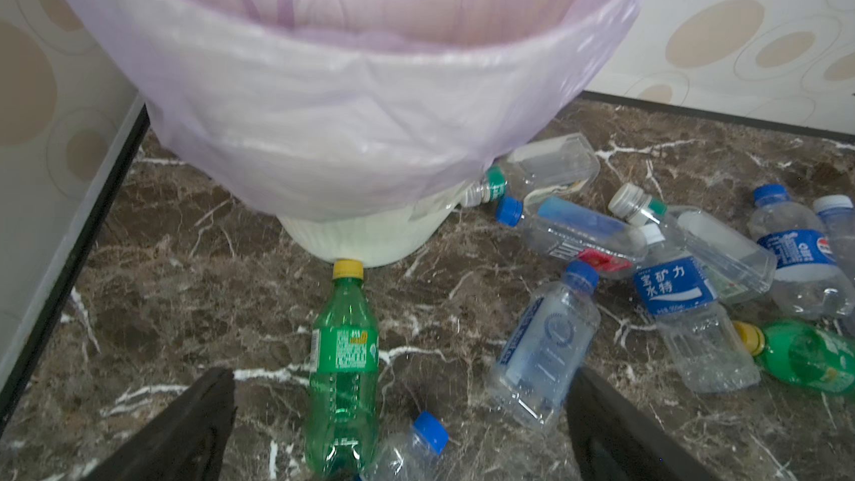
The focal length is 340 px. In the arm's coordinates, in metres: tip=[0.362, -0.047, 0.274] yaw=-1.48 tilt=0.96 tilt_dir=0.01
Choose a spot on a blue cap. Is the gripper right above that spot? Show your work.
Blue cap: pixel (429, 427)
Where the gripper would land: (367, 391)
Offset right in the picture ≈ 0.054 m
Offset up in the picture ≈ -0.026 m
Picture right, in the arm's axes = (cos(yaw), sin(yaw)) = (cos(-1.48), sin(-1.48)) = (0.091, -0.996)
Picture up, in the arm's axes = (-sin(yaw), cos(yaw)) = (0.996, 0.091)
Move = offset right * picture right + offset up * picture up = 0.054 * (0.091, -0.996) + (-0.026) * (0.996, 0.091) = (-0.021, -0.056) m
Goal = tip + move = (0.362, -0.047) + (-0.021, -0.056) = (0.341, -0.103) m
Distance to move = sqrt((-0.021)^2 + (-0.056)^2) = 0.060 m
Lined up (within 0.02 m)? 0.060 >= 0.02, so no
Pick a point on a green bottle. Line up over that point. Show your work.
Green bottle: pixel (342, 419)
Where the gripper would land: (367, 391)
Offset right in the picture ≈ -0.020 m
Offset up in the picture ≈ -0.018 m
Picture right, in the arm's axes = (cos(yaw), sin(yaw)) = (cos(-1.48), sin(-1.48)) = (0.091, -0.996)
Picture up, in the arm's axes = (-sin(yaw), cos(yaw)) = (0.996, 0.091)
Move = offset right * picture right + offset up * picture up = -0.020 * (0.091, -0.996) + (-0.018) * (0.996, 0.091) = (-0.020, 0.018) m
Goal = tip + move = (0.362, -0.047) + (-0.020, 0.018) = (0.342, -0.029) m
Distance to move = sqrt((-0.020)^2 + 0.018^2) = 0.027 m
Lined up already (within 0.02 m)? 0.027 >= 0.02, so no
